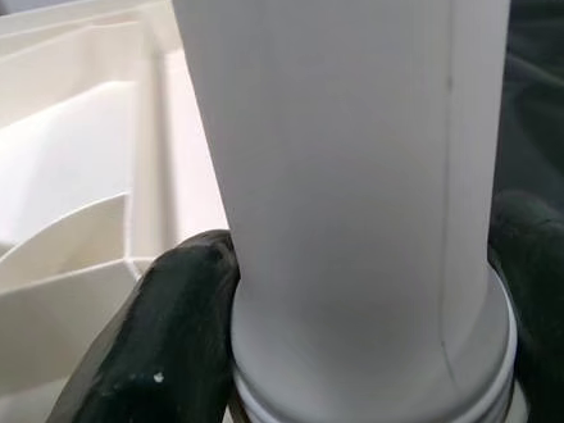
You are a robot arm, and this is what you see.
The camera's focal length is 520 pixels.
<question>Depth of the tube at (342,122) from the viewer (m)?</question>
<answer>0.051 meters</answer>
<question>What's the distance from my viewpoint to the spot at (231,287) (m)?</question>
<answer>0.075 meters</answer>
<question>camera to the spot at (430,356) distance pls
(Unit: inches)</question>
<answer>2.5 inches</answer>
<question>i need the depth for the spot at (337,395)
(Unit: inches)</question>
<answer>2.5 inches</answer>
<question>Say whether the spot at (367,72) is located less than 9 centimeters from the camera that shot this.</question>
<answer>Yes</answer>
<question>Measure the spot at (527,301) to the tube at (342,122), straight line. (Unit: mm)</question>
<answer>36 millimeters</answer>
